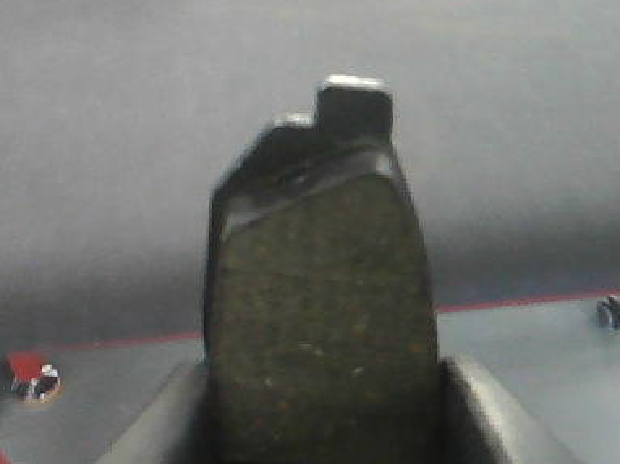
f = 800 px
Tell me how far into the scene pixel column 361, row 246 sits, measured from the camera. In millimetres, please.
108 mm
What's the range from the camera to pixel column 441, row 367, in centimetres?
11.6 cm
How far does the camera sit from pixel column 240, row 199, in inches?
4.4 in
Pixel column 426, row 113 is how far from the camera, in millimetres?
633 mm
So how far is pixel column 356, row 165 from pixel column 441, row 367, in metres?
0.033 m
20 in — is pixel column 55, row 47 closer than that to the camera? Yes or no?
No
